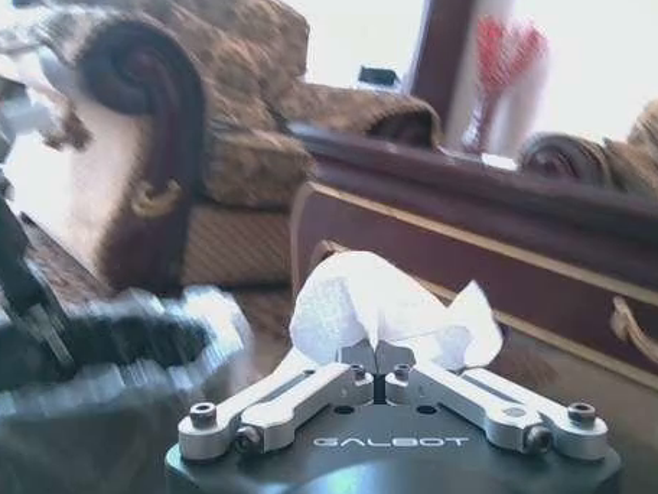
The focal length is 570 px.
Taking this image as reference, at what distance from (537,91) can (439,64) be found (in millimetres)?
566

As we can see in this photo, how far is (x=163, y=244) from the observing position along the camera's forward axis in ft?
4.515

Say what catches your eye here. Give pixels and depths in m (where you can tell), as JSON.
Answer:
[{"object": "paper wad", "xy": [387, 301]}, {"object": "bin", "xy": [49, 412], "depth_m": 0.298}]

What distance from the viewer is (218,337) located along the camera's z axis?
437mm

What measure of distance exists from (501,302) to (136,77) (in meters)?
0.903

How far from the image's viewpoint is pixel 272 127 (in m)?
1.980

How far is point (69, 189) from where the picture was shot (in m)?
1.466

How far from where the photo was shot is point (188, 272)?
4.787ft

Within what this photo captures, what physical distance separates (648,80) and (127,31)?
2392mm

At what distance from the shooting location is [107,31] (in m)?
1.136

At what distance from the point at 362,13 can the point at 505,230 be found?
2.947m

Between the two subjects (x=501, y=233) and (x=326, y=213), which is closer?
(x=501, y=233)

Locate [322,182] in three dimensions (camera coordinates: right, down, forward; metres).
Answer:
(-0.011, -0.117, 1.025)

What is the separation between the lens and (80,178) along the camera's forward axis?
142.1 centimetres

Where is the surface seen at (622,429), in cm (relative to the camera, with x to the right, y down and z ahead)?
(65.9, 41.0, 125.7)

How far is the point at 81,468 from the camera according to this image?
0.309m

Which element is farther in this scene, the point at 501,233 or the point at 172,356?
the point at 501,233

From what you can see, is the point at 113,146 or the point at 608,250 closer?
the point at 608,250
